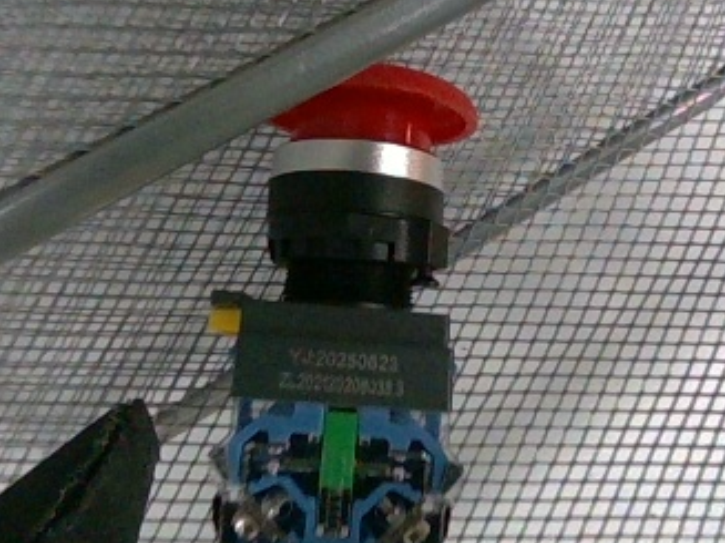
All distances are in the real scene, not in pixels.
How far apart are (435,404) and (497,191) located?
7.2cm

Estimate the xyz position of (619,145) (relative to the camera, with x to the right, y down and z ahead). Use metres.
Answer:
(0.054, -0.026, 0.181)

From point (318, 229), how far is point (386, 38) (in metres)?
0.038

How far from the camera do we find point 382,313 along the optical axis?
130mm

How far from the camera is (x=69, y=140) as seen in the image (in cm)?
10.4

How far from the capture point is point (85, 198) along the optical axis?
0.329ft

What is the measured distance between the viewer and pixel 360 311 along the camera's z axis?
0.426ft

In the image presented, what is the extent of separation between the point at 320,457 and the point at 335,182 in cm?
4.0

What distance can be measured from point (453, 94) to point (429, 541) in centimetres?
6.8

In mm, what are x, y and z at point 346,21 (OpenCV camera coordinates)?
(-2, -29, 101)

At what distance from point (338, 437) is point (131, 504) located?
0.036m

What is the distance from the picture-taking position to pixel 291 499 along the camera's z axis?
12.7cm

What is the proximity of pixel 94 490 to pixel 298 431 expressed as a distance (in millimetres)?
42

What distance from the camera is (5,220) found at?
0.100m

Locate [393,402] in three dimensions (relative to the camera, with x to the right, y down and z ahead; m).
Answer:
(0.005, 0.018, 0.127)

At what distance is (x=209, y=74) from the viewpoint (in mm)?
113

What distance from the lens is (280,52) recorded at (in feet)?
0.329

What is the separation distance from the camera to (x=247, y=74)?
0.327 ft
